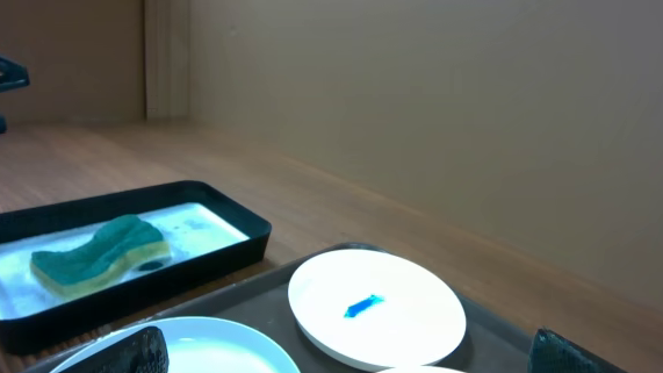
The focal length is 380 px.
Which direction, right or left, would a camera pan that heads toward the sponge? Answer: left
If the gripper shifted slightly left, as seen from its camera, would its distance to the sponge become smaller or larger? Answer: smaller
